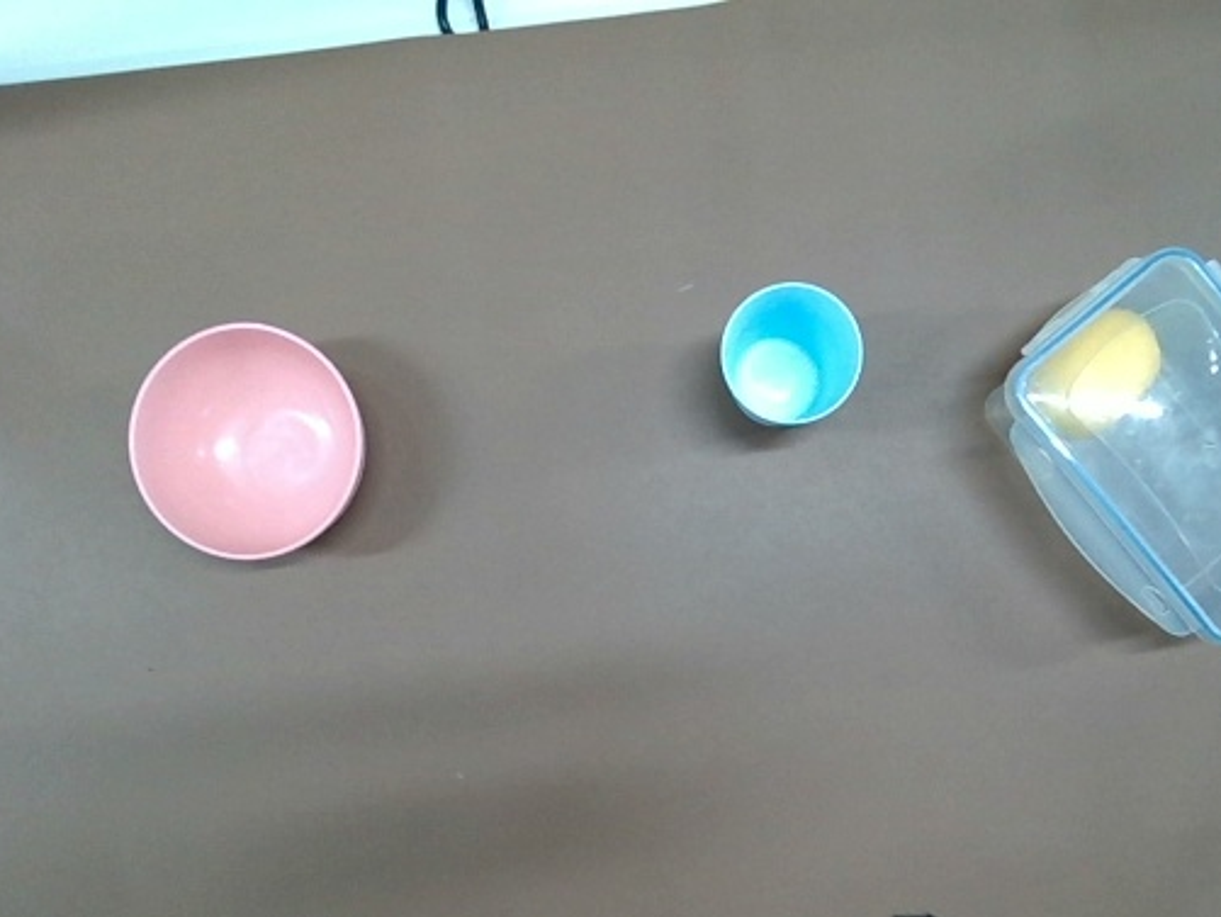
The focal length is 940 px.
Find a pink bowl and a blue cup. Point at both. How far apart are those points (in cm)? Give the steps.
Pink bowl: pixel (244, 431), depth ≈ 57.2 cm
Blue cup: pixel (789, 341), depth ≈ 58.0 cm
Offset in the image plane ≈ 33.8 cm
Depth offset = 58.0 − 57.2 = 0.8 cm
Distance = √(offset in the image plane² + depth offset²) = √(33.8² + 0.8²) = 33.8 cm
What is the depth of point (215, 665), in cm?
59.3
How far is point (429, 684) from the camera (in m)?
0.593
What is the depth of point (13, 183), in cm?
58.6
